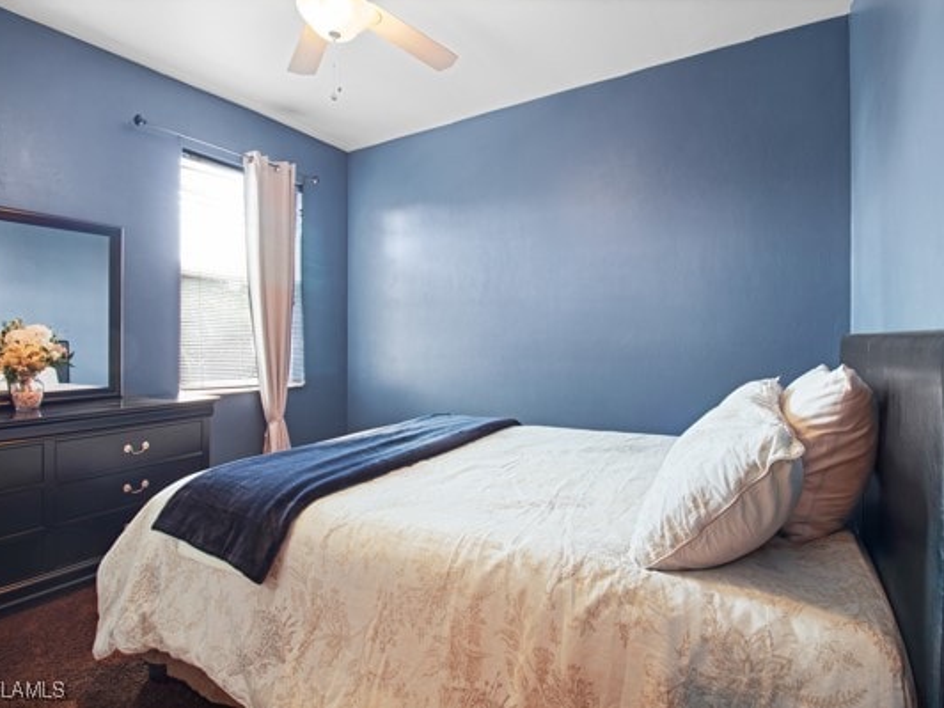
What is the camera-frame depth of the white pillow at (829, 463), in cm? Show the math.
Edge pixels: (822, 365), (824, 536)
True size parallel to the image plane ≈ 37.6 cm
Size in pixels = sqrt((824 - 822)^2 + (536 - 365)^2) = 171 px
Focal length ≈ 500 px
Distance = focal length * true size / size in pixels = 500 * 37.6 / 171 = 109.9 cm
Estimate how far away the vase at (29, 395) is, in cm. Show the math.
Edge pixels: (9, 393), (44, 393)
True size parallel to the image plane ≈ 15.7 cm
Size in pixels = 44 - 9 = 35 px
Distance = focal length * true size / size in pixels = 500 * 15.7 / 35 = 224.3 cm
